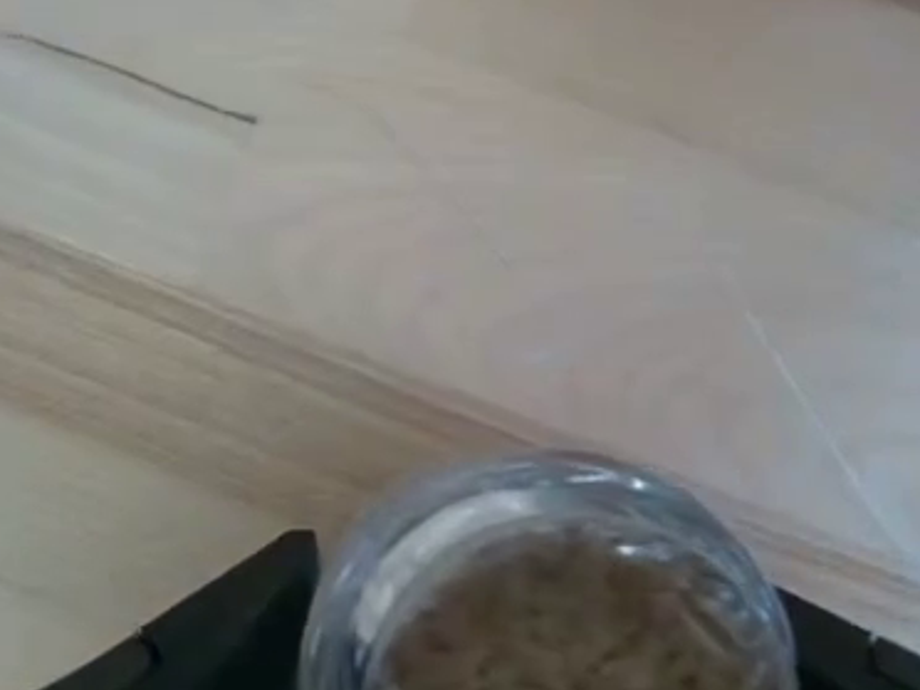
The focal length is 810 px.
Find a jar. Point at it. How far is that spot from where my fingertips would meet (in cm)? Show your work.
Where the fingertips would meet: pixel (489, 569), depth ≈ 10.9 cm
Jar: pixel (577, 503), depth ≈ 7.5 cm
Ahead = object depth - fingertip depth = 7.5 - 10.9 = -3.4 cm
Right of the fingertips ≈ 0.5 cm
Down from the fingertips ≈ -1.2 cm
Total distance = √(ahead² + right² + down²) = √((-3.4)² + 0.5² + (-1.2)²) = 3.6 cm
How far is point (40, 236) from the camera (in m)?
0.112
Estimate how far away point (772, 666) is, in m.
0.069
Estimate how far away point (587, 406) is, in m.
0.114
